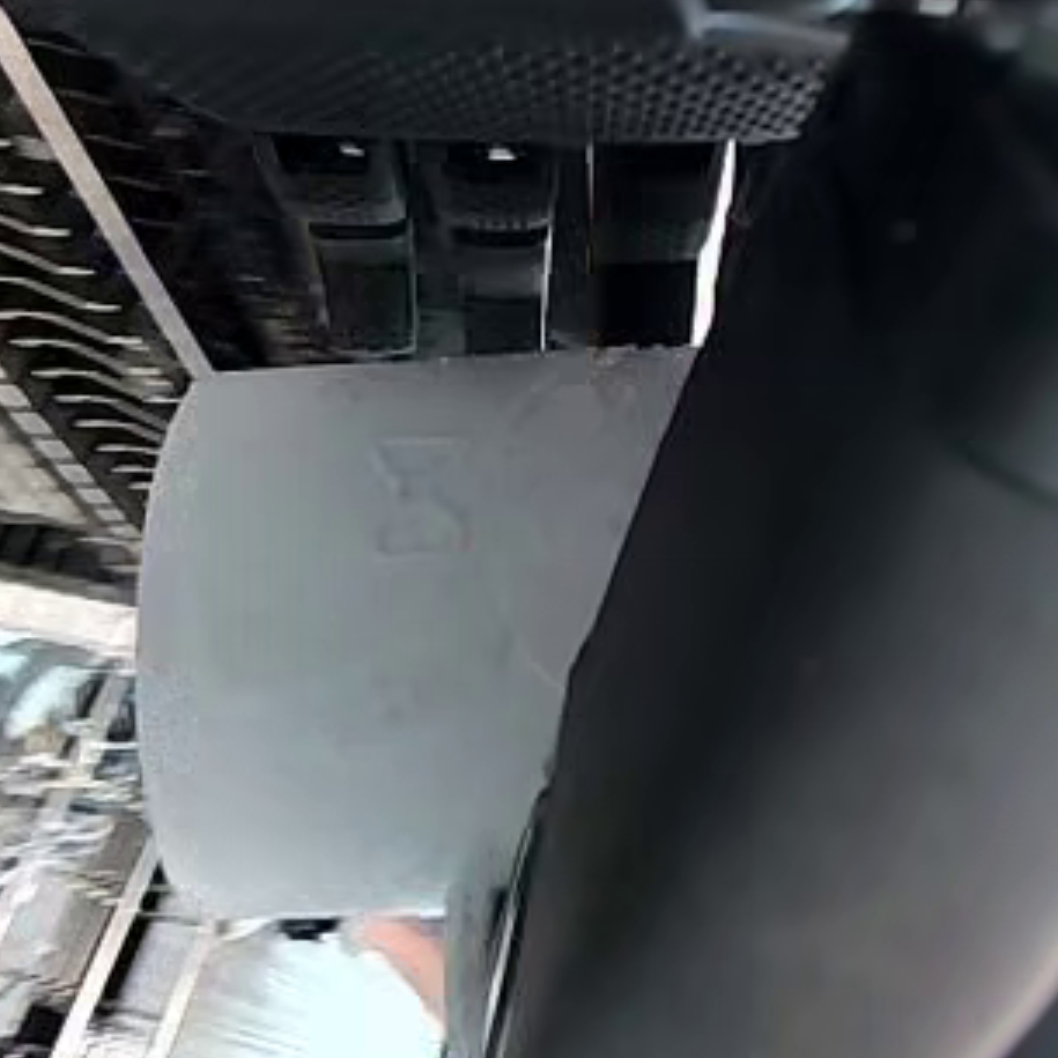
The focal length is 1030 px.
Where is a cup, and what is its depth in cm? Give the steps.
Pixel: (359, 633)
Endpoints: (408, 365), (421, 909)
Size in the image = √((421 - 408)² + (909 - 365)²) = 544 px
True size ≈ 5.2 cm
Depth = focal length × true size / size in the image = 1030 × 5.2 / 544 = 9.8 cm
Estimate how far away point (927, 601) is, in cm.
4.5
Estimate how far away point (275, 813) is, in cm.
9.7
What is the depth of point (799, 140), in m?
0.049
